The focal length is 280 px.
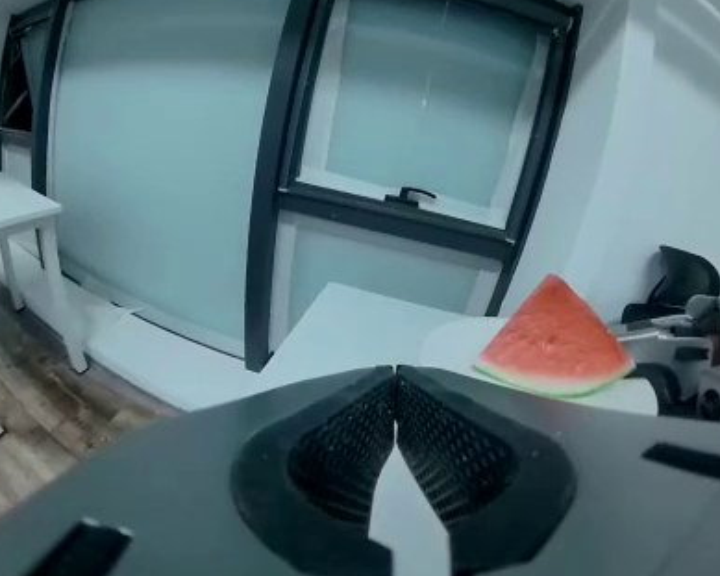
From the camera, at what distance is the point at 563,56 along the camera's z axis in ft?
1.79

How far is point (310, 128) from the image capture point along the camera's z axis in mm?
851

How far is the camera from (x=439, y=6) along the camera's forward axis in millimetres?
587

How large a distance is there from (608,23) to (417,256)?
0.96 metres

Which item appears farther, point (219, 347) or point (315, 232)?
point (219, 347)

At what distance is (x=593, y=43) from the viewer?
430mm

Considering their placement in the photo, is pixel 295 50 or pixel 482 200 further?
pixel 482 200

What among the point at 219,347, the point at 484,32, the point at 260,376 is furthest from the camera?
the point at 219,347

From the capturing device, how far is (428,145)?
81.4 cm

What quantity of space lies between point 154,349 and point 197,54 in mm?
1272

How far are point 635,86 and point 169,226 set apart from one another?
168.8 centimetres

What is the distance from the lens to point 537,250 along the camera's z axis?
74.0 cm

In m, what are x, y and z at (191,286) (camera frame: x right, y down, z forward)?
(-0.774, 0.016, 1.218)

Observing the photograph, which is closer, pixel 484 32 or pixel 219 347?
pixel 484 32

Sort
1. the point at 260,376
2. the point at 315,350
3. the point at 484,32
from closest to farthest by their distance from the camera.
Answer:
the point at 260,376 < the point at 315,350 < the point at 484,32

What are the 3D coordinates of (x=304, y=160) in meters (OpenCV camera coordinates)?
(-0.204, -0.441, 0.905)

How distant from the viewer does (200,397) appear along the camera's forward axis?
1075 mm

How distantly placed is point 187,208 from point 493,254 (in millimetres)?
1208

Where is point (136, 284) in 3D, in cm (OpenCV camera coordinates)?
(-116.7, 3.1, 129.0)

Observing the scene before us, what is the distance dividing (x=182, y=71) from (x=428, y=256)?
122.3cm

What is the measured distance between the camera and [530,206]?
778 millimetres

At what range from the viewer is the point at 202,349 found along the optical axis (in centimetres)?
127.2

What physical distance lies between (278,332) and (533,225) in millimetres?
1101
